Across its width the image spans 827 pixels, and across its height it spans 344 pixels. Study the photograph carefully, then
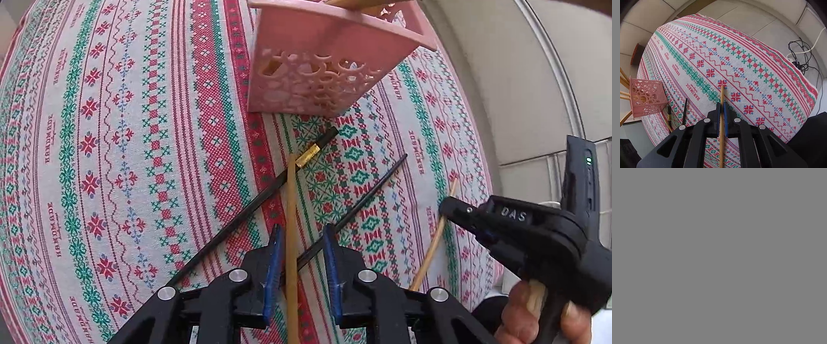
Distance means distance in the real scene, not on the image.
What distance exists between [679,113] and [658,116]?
4.66 inches

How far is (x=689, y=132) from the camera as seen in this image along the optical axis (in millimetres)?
60

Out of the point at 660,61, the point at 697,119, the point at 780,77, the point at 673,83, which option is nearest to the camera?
the point at 780,77

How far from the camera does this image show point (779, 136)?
92 millimetres

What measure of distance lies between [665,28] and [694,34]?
0.736 ft

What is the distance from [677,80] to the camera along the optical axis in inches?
6.16

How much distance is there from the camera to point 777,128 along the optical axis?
9.6 centimetres

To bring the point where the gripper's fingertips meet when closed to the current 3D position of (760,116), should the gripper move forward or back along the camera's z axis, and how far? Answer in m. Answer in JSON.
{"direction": "back", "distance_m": 0.022}

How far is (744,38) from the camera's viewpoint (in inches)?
4.68

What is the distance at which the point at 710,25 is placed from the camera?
139 mm

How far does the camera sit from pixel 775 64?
102mm

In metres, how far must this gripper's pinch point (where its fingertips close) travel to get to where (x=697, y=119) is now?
0.06

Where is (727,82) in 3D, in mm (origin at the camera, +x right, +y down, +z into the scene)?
(8, -5, 124)

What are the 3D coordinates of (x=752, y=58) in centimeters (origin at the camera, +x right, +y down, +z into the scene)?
(4.7, -4.2, 11.3)

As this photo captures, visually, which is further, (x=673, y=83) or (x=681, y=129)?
(x=673, y=83)

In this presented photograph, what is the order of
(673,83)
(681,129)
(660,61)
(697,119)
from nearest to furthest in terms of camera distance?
(681,129) → (697,119) → (673,83) → (660,61)

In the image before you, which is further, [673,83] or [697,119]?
[673,83]

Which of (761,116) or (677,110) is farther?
(677,110)

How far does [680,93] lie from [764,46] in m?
0.19

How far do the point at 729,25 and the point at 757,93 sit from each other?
49.3 centimetres

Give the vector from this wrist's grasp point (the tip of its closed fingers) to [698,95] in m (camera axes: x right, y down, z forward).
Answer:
(-0.044, -0.019, 0.010)

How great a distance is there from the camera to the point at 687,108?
0.15 m

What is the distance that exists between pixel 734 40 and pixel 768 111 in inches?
5.14

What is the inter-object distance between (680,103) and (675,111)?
0.097ft

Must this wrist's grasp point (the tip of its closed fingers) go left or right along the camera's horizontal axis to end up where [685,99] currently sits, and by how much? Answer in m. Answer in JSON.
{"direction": "left", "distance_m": 0.073}

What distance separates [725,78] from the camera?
125 mm

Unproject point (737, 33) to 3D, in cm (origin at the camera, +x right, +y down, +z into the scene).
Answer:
(2.8, -9.6, 12.4)
